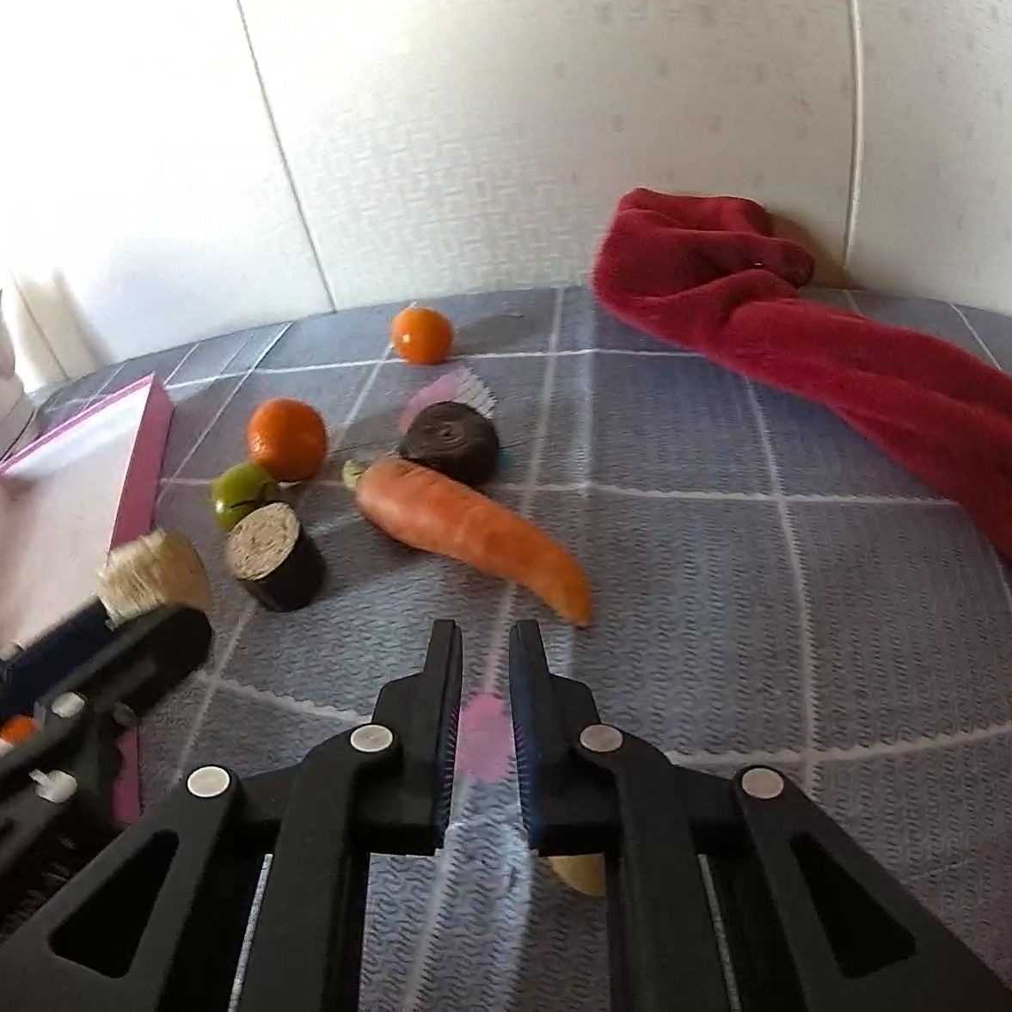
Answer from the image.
More than 10 millimetres wide: is that true of the carrot at pixel (411, 501)? yes
Can you tell how far the green tomato at pixel (244, 489) is from the camera in millimeters? No need to be exact. 210 millimetres
How much distance separates the camera from the red cloth at pixel (698, 272) in millimeters? No need to be exact. 227 millimetres
